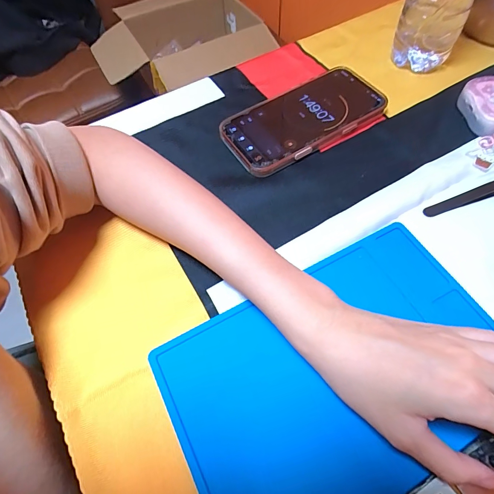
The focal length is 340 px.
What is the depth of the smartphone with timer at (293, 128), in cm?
35.0
